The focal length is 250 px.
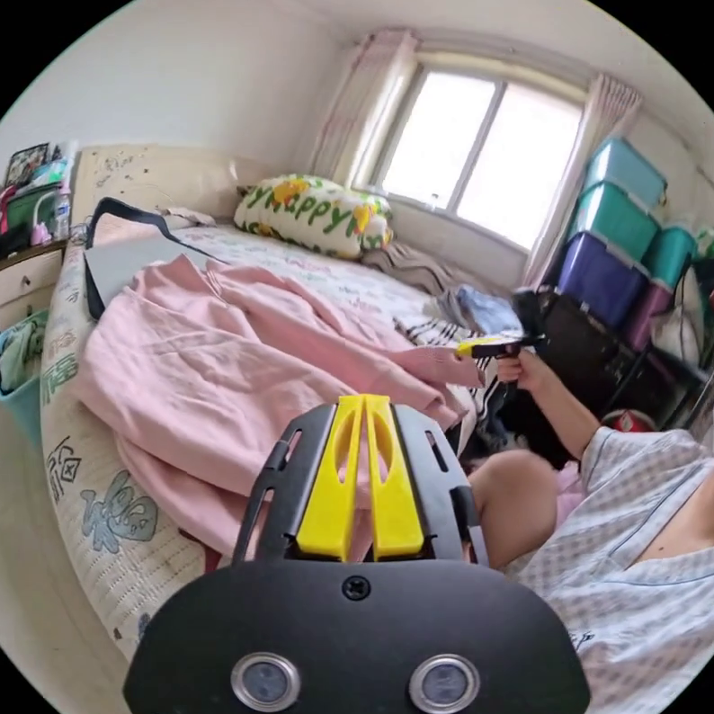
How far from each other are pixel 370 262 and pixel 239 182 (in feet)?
4.83

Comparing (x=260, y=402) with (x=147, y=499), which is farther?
(x=260, y=402)

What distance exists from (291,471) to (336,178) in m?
2.44

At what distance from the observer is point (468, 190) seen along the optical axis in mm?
1744

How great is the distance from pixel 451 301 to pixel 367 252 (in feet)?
3.01

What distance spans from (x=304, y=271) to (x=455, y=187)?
1.65 m

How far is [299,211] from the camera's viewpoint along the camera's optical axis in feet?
5.07

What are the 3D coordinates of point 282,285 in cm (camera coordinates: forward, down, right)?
(69.3, -20.5, -20.9)

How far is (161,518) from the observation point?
161mm

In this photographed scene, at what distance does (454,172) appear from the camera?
1.74m

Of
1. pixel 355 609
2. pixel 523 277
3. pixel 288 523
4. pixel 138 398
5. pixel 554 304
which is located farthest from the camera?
pixel 523 277

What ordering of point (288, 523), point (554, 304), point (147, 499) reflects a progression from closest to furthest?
point (288, 523) < point (147, 499) < point (554, 304)

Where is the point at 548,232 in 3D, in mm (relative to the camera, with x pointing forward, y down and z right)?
(1233, -834, 1195)

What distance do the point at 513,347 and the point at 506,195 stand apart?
199.8 cm

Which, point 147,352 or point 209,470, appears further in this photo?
point 147,352

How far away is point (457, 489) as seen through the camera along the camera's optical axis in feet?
0.23

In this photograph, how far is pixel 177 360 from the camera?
324mm

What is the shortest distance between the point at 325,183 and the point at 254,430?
1943 mm

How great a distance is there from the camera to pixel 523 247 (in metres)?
1.51

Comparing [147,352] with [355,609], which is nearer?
[355,609]

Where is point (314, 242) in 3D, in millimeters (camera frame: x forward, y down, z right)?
(1605, -769, -285)

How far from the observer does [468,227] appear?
168.1cm

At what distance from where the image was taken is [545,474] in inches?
14.01
